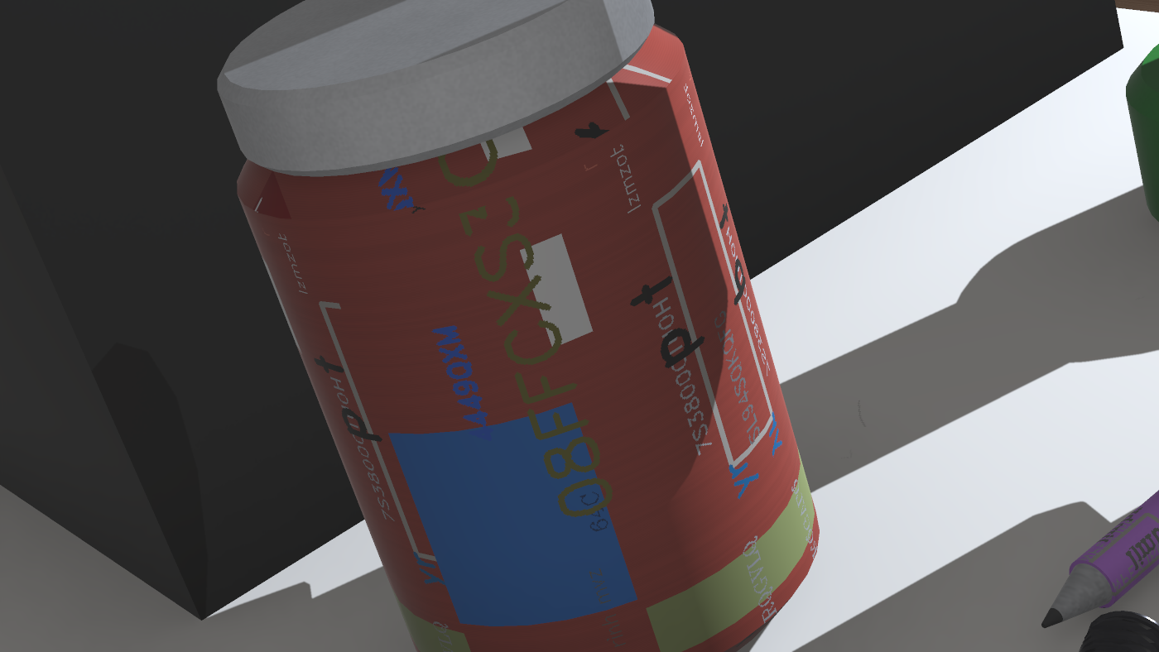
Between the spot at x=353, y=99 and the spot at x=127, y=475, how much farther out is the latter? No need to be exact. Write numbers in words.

Eleven centimetres.

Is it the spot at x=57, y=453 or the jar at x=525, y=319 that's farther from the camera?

The spot at x=57, y=453.

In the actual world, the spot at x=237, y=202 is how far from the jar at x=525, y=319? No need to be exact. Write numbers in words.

Twelve centimetres.

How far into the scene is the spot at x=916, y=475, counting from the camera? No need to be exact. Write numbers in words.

Forty centimetres.

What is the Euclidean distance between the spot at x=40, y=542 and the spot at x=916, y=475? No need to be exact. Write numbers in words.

Twenty-one centimetres.

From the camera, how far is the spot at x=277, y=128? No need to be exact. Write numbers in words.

Thirty-two centimetres.

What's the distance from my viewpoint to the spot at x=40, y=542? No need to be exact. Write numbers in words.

Forty-nine centimetres.

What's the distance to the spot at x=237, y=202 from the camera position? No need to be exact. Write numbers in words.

Forty-two centimetres.

